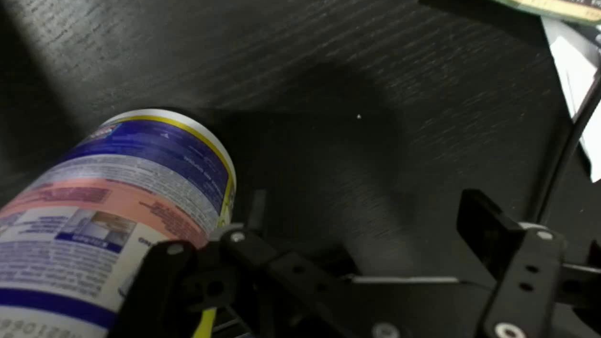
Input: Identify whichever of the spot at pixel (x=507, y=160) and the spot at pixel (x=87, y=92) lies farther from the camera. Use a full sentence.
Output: Comparing how far the spot at pixel (x=507, y=160) and the spot at pixel (x=87, y=92) are from the camera, the farther is the spot at pixel (x=507, y=160).
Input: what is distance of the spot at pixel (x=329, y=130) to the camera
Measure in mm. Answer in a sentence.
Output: The distance between the camera and the spot at pixel (x=329, y=130) comes out to 254 millimeters.
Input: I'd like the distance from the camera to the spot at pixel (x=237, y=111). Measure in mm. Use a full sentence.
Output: The spot at pixel (x=237, y=111) is at a depth of 243 millimeters.
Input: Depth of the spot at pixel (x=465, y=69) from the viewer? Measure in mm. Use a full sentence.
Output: The estimated depth of the spot at pixel (x=465, y=69) from the camera is 241 millimeters.
